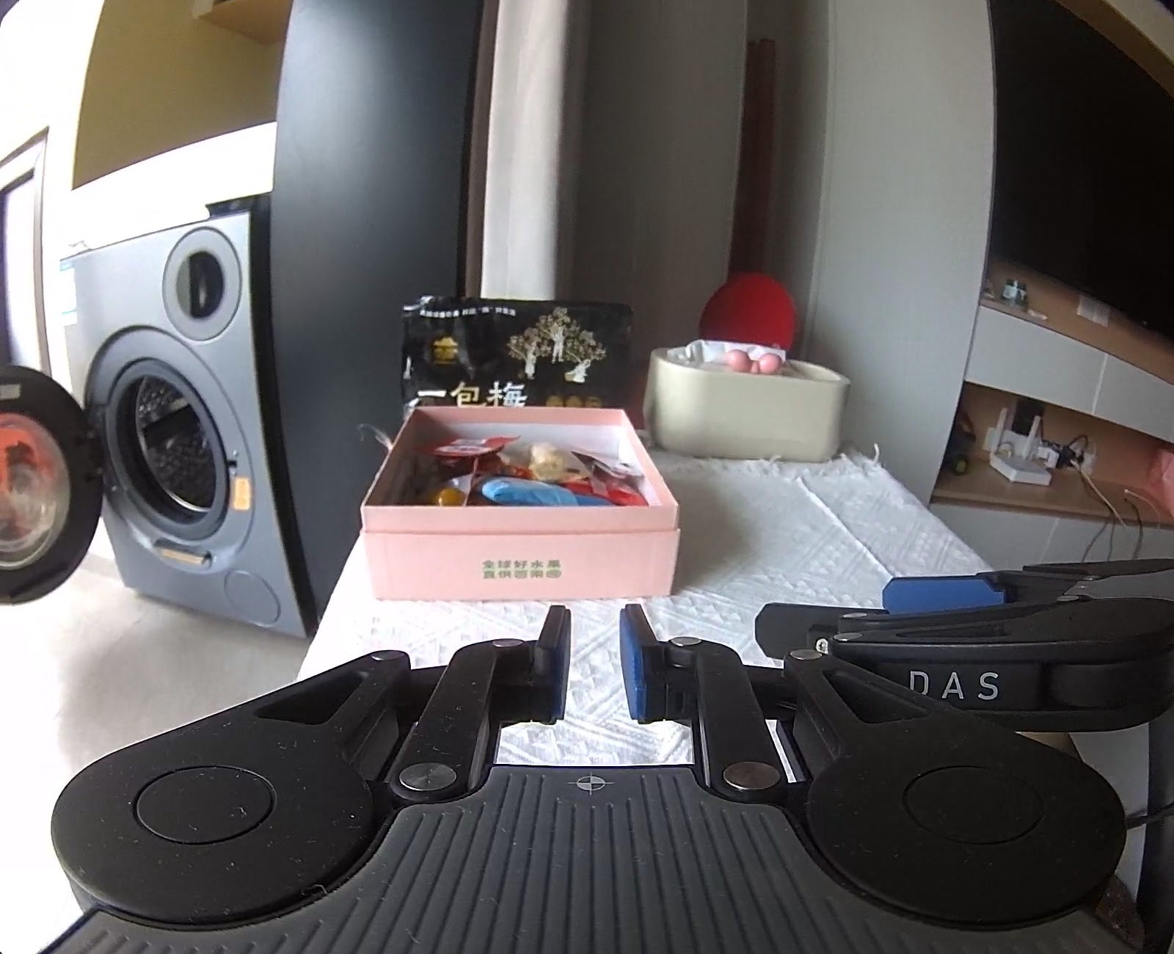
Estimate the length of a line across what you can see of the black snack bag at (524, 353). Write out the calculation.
Real size ≈ 23.6 cm
Edges: (403, 353), (630, 353)
Size in the image = 630 − 403 = 227 px
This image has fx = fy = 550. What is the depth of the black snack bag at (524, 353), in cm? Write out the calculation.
Depth = focal length × real size / size in the image = 550 × 23.6 / 227 = 57.2 cm
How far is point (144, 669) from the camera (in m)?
0.812
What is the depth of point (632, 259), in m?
0.928
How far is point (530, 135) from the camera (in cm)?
53.0
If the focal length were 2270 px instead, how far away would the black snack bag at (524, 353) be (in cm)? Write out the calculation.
Depth = focal length × real size / size in the image = 2270 × 23.6 / 227 = 236.0 cm
